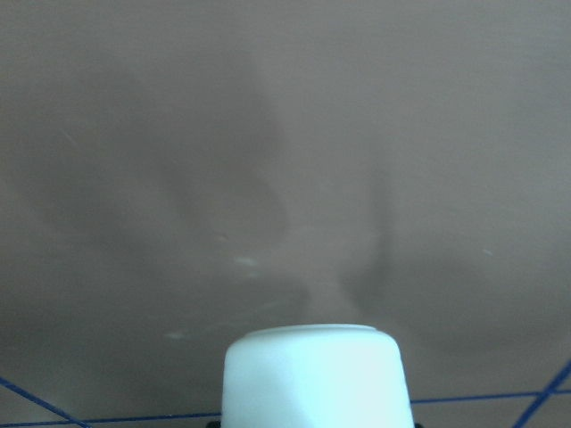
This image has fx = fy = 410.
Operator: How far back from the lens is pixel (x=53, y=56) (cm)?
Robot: Around 11.0 centimeters.
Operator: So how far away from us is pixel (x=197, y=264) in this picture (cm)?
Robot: Estimated at 18.5 centimeters.
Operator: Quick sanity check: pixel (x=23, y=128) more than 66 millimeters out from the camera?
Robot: Yes
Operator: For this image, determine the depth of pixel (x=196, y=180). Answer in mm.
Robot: Estimated at 146 millimeters.
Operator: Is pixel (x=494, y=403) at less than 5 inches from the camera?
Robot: No
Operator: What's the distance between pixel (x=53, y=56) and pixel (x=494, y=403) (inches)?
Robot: Roughly 14.9 inches in a straight line.
